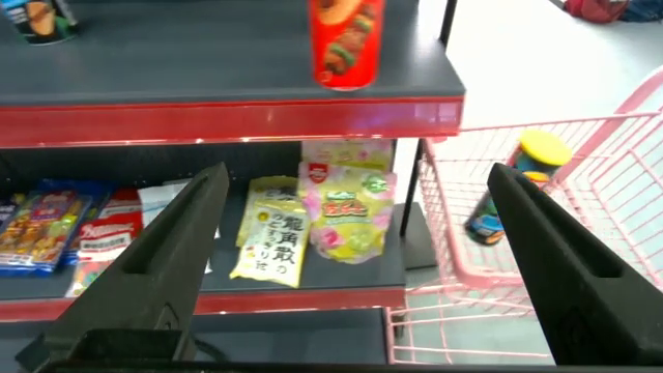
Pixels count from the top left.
> The point at (440, 116) vs the point at (508, 207), which is nearer the lens?
The point at (508, 207).
> depth of the point at (119, 179)
About 31.7 inches.
> Estimate depth: the point at (355, 312).
About 39.2 inches.
> Can you estimate how far the point at (508, 207) is from the point at (404, 113)?
About 9.3 inches.
